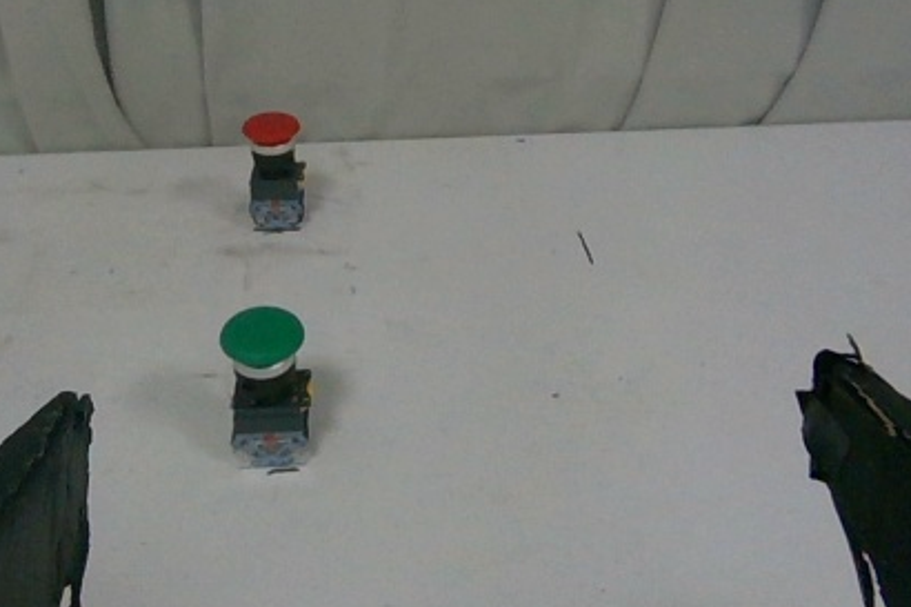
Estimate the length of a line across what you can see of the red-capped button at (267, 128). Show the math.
True span ≈ 3.7 cm
Opposite edges: (243, 128), (298, 128)
Apparent span = 298 - 243 = 55 px
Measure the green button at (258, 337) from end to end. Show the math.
True span ≈ 3.7 cm
Opposite edges: (221, 337), (303, 337)
Apparent span = 303 - 221 = 82 px
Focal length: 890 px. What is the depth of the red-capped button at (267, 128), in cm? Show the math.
Distance = focal length * true span / apparent span = 890 * 3.7 / 55 = 59.9 cm
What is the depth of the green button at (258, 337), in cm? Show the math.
Distance = focal length * true span / apparent span = 890 * 3.7 / 82 = 40.2 cm
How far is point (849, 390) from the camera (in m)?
0.09
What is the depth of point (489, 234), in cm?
60.3
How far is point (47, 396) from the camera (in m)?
0.48
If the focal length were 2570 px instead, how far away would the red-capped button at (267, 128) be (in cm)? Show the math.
Distance = focal length * true span / apparent span = 2570 * 3.7 / 55 = 172.9 cm
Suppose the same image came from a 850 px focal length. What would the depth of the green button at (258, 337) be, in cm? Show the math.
Distance = focal length * true span / apparent span = 850 * 3.7 / 82 = 38.4 cm
